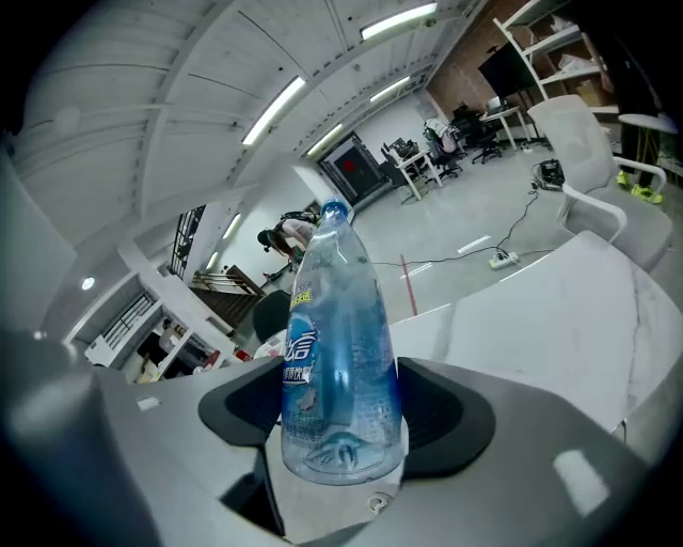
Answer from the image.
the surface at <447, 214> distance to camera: 1.74 metres.
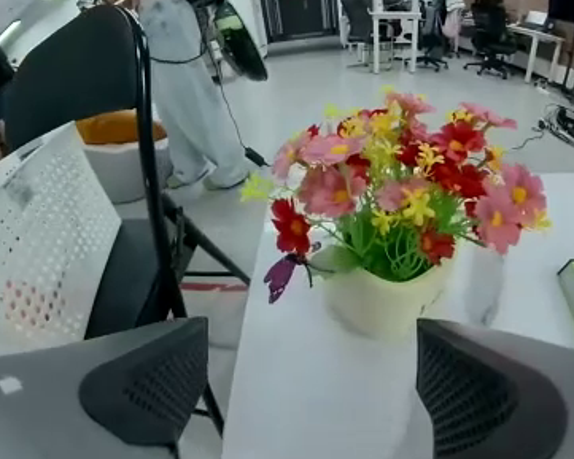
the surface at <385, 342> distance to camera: 0.20 metres.
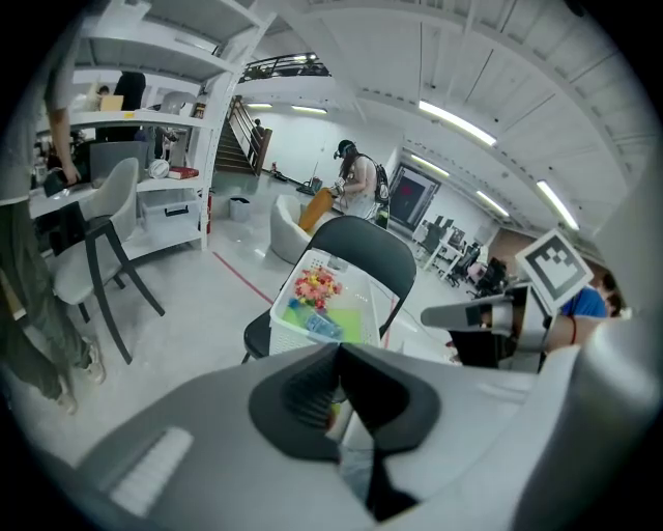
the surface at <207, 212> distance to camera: 1.21 metres.
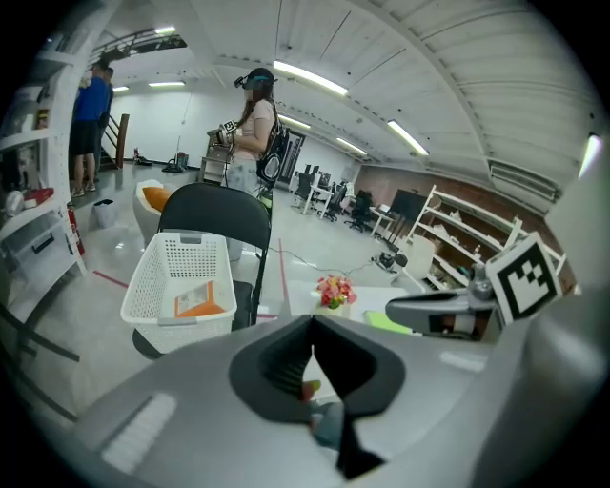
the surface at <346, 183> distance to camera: 3.61 metres.
